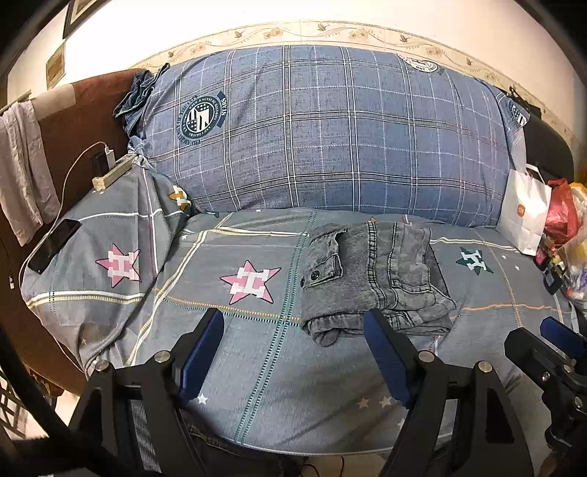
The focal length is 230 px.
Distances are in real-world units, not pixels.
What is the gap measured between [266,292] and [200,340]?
0.266 m

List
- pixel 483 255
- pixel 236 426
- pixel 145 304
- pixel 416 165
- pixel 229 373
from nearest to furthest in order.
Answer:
pixel 236 426 < pixel 229 373 < pixel 145 304 < pixel 483 255 < pixel 416 165

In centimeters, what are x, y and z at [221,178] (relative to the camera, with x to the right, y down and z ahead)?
(-17.5, -18.1, 51.8)

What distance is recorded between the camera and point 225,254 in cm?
42.2

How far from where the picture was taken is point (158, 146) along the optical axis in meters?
0.490

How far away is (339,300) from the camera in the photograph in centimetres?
24.6

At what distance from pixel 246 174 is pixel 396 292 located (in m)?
0.423

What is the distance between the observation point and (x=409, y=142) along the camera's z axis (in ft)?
1.453

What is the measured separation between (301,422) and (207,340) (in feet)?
0.687

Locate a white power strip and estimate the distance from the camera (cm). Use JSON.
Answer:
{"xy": [112, 173], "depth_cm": 44.3}

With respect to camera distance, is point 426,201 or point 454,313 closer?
point 454,313

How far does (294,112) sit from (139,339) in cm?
54.8

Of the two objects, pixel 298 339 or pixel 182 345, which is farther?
pixel 298 339

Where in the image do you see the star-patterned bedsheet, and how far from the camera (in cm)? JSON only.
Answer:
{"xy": [257, 374], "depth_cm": 25.2}

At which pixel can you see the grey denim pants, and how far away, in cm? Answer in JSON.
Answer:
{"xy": [374, 283], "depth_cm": 26.8}

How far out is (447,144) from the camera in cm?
42.4

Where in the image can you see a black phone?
(53, 246)

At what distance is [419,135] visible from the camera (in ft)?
1.418

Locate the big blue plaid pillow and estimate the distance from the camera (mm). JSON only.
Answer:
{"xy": [330, 132], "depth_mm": 459}

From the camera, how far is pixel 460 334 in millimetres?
256

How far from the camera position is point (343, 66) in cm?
39.3

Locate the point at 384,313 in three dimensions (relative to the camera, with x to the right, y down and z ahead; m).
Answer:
(0.109, 0.073, 0.246)
